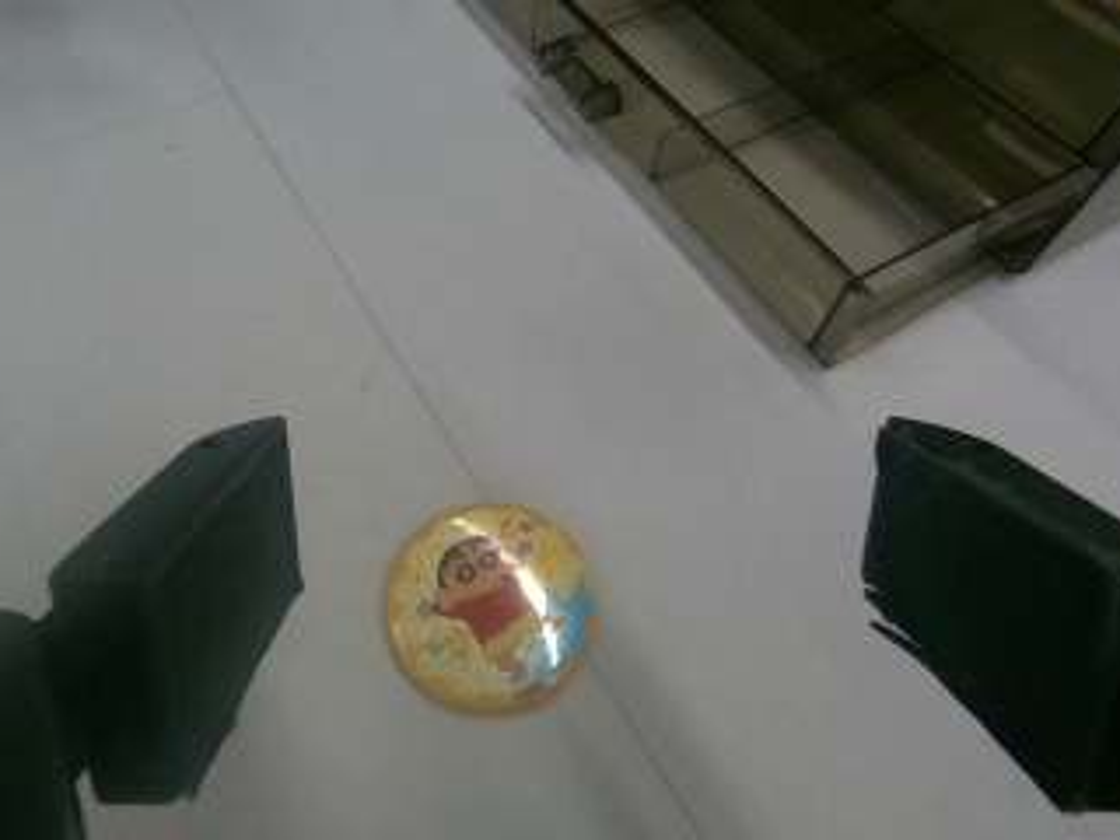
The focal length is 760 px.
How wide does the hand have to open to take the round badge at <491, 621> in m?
Approx. 0.043 meters.
